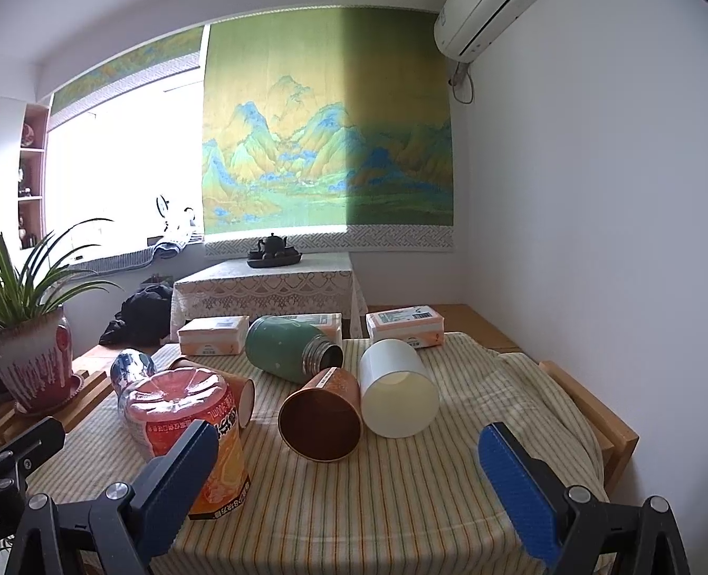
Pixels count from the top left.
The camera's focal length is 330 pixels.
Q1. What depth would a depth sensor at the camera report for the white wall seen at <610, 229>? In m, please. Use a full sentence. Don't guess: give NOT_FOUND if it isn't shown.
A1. In this image, the depth of the white wall seen at <610, 229> is roughly 0.728 m.

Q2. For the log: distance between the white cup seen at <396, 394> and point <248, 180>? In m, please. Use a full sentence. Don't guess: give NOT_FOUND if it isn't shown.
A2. Measured point to point, the white cup seen at <396, 394> and point <248, 180> are 1.773 m apart.

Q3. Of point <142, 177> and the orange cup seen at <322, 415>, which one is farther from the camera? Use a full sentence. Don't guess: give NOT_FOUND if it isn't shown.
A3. Of the orange cup seen at <322, 415> and point <142, 177>, the one sitting further away is point <142, 177>.

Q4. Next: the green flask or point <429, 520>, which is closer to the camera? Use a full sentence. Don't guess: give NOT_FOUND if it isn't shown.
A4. In the comparison between the green flask and point <429, 520>, the closer to the camera is point <429, 520>.

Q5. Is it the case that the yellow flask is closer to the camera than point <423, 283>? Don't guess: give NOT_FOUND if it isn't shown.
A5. NOT_FOUND

